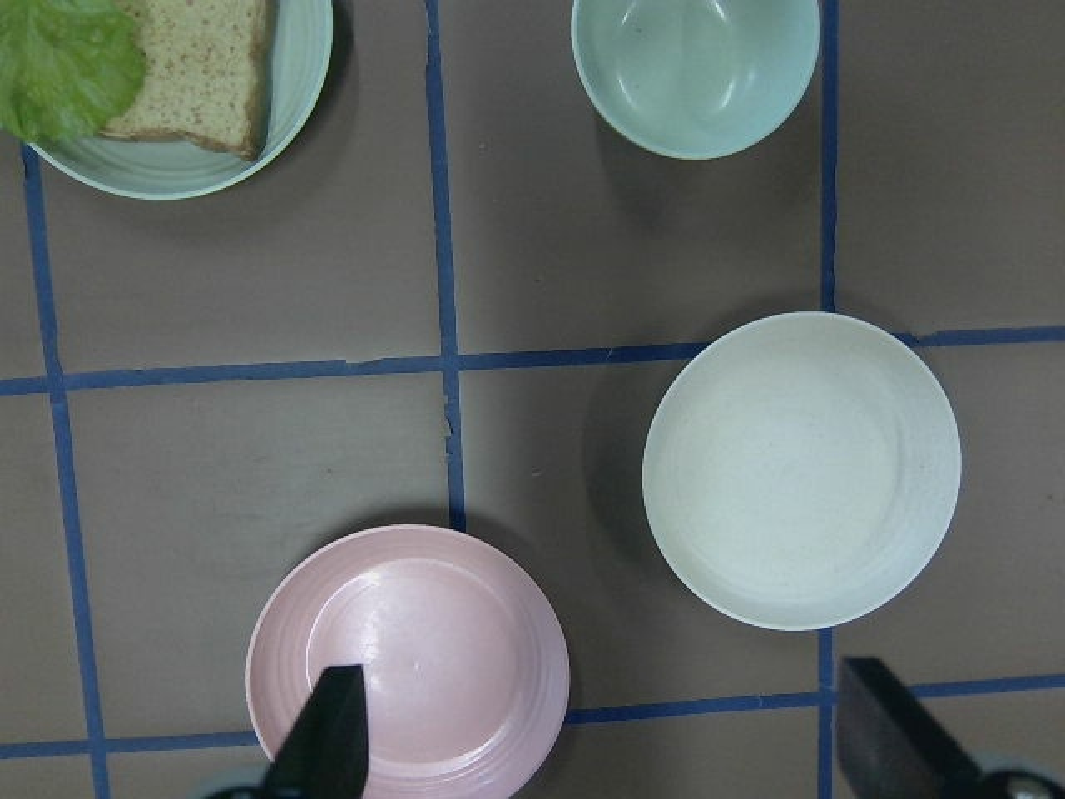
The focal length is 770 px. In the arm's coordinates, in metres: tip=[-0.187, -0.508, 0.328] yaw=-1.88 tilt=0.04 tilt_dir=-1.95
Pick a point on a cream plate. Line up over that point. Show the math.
Cream plate: pixel (801, 470)
Where the gripper would land: (533, 434)
Gap right in the image ≈ 0.175 m
Gap up in the image ≈ -0.027 m
Image right, in the arm's axes = (cos(yaw), sin(yaw)) = (cos(-1.88), sin(-1.88)) = (-0.304, -0.953)
Image up, in the arm's axes = (-sin(yaw), cos(yaw)) = (0.953, -0.304)
Move = gap right · image right + gap up · image up = 0.175 · (-0.304, -0.953) + (-0.027) · (0.953, -0.304) = (-0.079, -0.159) m
Target = tip + move = (-0.187, -0.508) + (-0.079, -0.159) = (-0.266, -0.667) m
Length of the move = √((-0.079)² + (-0.159)²) = 0.178 m
Lined up before the move (within 0.02 m)? 0.178 ≥ 0.02, so no
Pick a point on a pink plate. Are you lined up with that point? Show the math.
Pink plate: pixel (408, 656)
Where the gripper would land: (533, 434)
Gap right in the image ≈ -0.084 m
Gap up in the image ≈ -0.149 m
Image right, in the arm's axes = (cos(yaw), sin(yaw)) = (cos(-1.88), sin(-1.88)) = (-0.304, -0.953)
Image up, in the arm's axes = (-sin(yaw), cos(yaw)) = (0.953, -0.304)
Move = gap right · image right + gap up · image up = -0.084 · (-0.304, -0.953) + (-0.149) · (0.953, -0.304) = (-0.116, 0.125) m
Target = tip + move = (-0.187, -0.508) + (-0.116, 0.125) = (-0.303, -0.383) m
Length of the move = √((-0.116)² + 0.125²) = 0.171 m
Lined up (within 0.02 m)? 0.171 ≥ 0.02, so no
